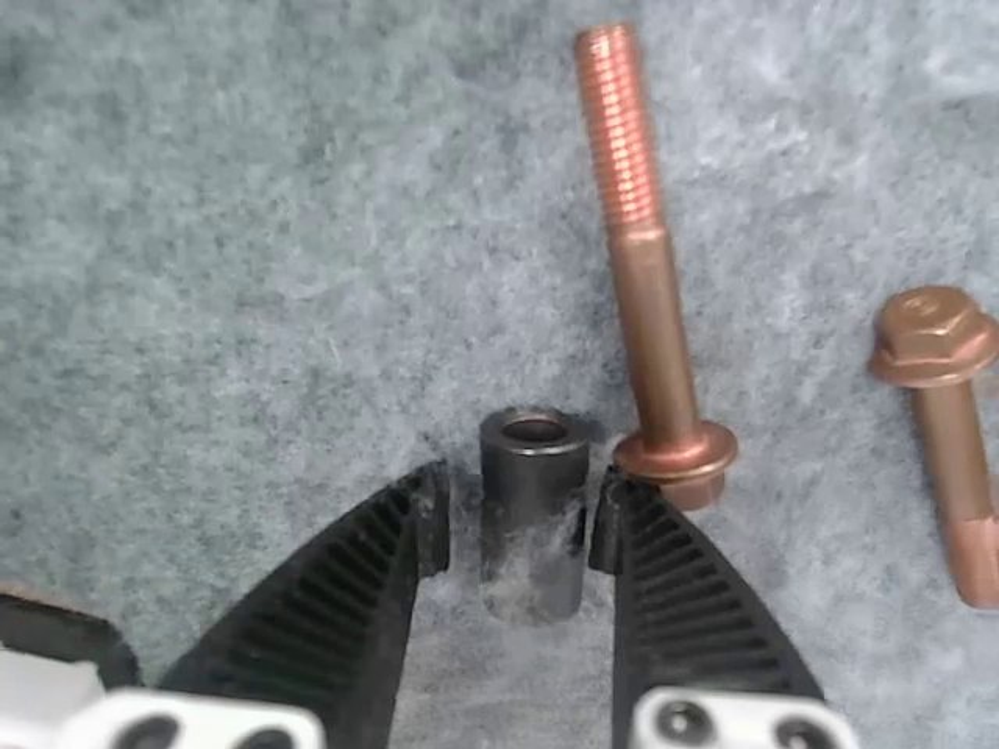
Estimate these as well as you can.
How wide is the short black cylindrical sleeve, so I know how far to open the claw? Give it in m. A rough figure will do. Format: JSON
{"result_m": 0.02}

Tell me the distance between the camera and the short black cylindrical sleeve. Give it in m. A rough figure will do. Format: JSON
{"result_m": 0.11}

In the real world, how long is the short black cylindrical sleeve? Give it in m. A rough figure will do. Format: JSON
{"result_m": 0.04}

